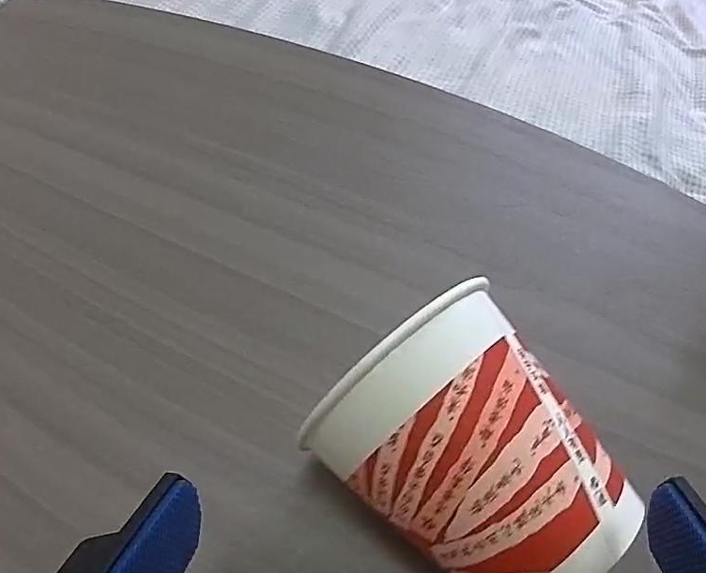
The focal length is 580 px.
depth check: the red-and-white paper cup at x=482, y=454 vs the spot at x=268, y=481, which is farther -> The spot at x=268, y=481
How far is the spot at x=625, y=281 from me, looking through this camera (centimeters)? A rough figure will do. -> Approximately 23 cm
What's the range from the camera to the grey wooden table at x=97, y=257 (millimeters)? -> Approximately 227 mm
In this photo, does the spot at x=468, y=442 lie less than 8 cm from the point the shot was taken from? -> No
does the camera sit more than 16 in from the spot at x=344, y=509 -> No
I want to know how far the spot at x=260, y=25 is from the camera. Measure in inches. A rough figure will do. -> Approximately 19 in
